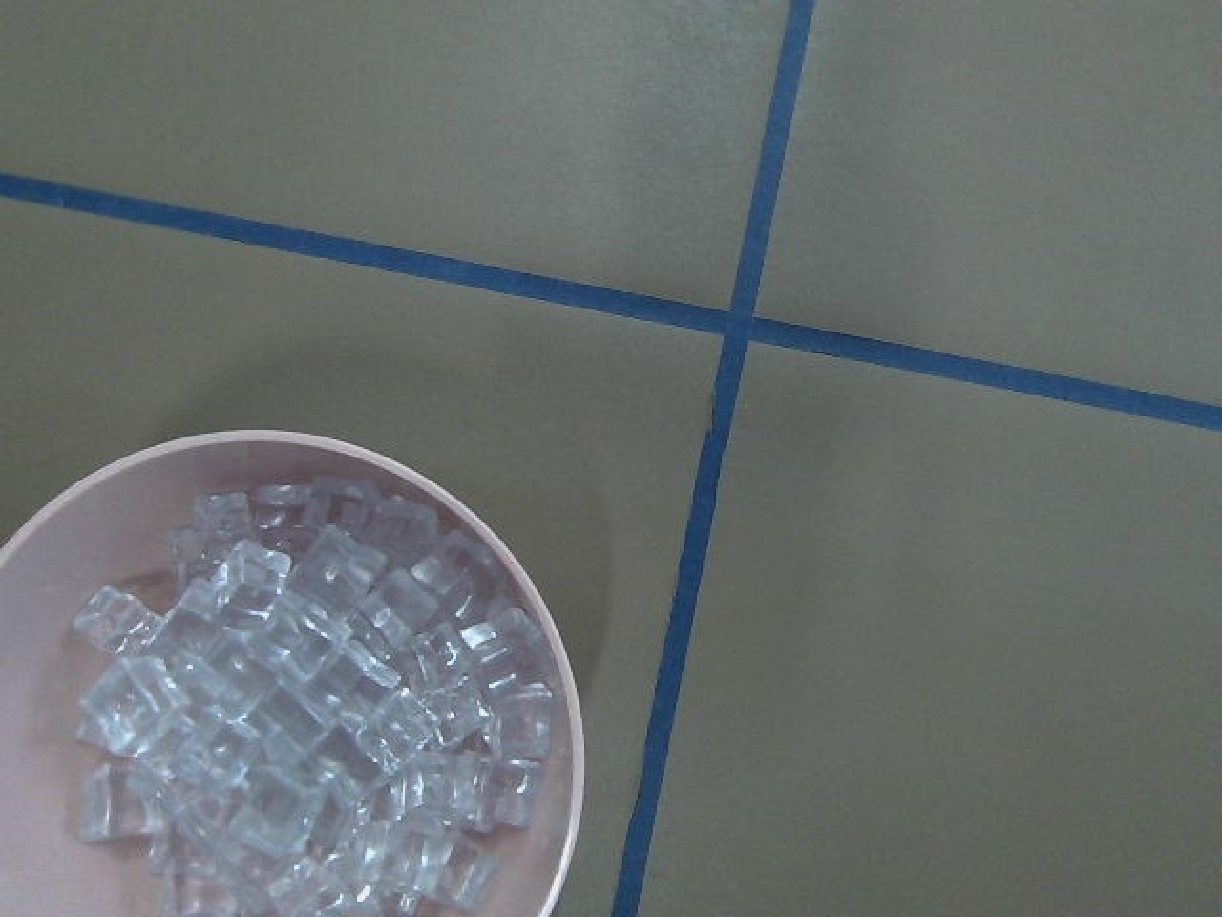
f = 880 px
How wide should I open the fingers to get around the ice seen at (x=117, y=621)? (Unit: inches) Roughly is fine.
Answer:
roughly 1 in
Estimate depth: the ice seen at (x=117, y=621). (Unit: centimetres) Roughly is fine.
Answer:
Around 31 cm.
